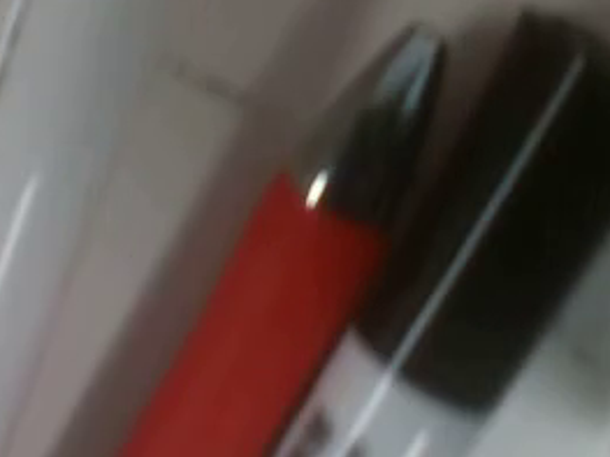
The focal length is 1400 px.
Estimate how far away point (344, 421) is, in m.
0.12
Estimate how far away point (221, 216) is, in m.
0.13
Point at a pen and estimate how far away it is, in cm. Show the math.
Position in the image: (574, 126)
Edges: (325, 369), (467, 451)
Size in the image = sqrt((467 - 325)^2 + (451 - 369)^2) = 164 px
Real size ≈ 1.4 cm
Distance from the camera = focal length * real size / size in the image = 1400 * 1.4 / 164 = 12.0 cm
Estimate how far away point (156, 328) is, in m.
0.13
